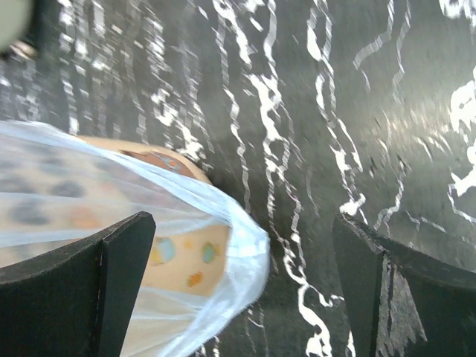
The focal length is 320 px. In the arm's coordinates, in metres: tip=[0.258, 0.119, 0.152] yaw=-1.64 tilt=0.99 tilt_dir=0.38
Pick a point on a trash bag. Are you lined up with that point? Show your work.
Trash bag: at (39, 189)
Where the gripper would land if it went straight down: (338, 199)
Offset right in the picture ≈ -0.111 m
Offset up in the picture ≈ 0.013 m
Picture right, in the arm's axes = (cos(yaw), sin(yaw)) = (cos(-1.64), sin(-1.64)) = (-0.069, -0.998)
Picture up, in the arm's axes = (-sin(yaw), cos(yaw)) = (0.998, -0.069)
Move = offset right × picture right + offset up × picture up = -0.111 × (-0.069, -0.998) + 0.013 × (0.998, -0.069) = (0.021, 0.110) m
Target = tip + move = (0.258, 0.119) + (0.021, 0.110) = (0.279, 0.229) m
Distance to move = √(0.021² + 0.110²) = 0.112 m
Lined up (within 0.02 m)? 0.112 ≥ 0.02, so no
